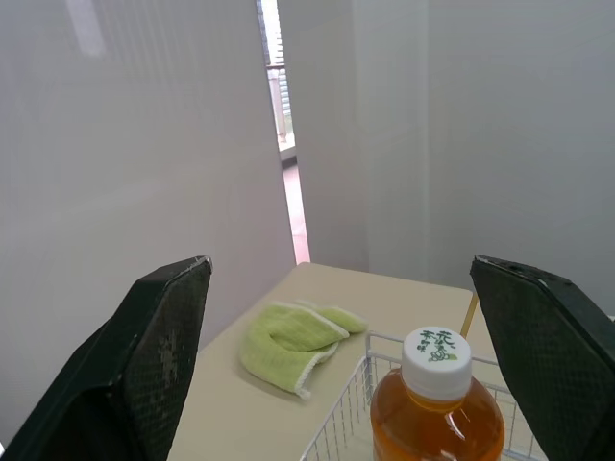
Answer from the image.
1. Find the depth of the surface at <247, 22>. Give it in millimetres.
Maybe 728 millimeters.
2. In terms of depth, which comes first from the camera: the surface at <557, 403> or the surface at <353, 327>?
That would be the surface at <557, 403>.
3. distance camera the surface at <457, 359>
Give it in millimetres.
Depth: 159 millimeters.
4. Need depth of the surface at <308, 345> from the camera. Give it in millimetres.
About 534 millimeters.
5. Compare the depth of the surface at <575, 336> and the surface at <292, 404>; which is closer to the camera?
The surface at <575, 336>, by the look of it.
